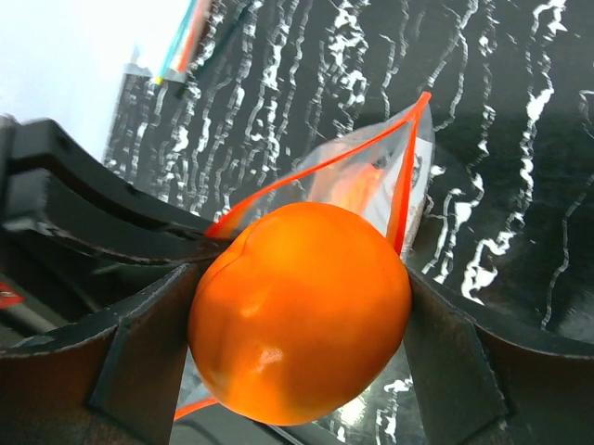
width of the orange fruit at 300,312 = 7 cm.
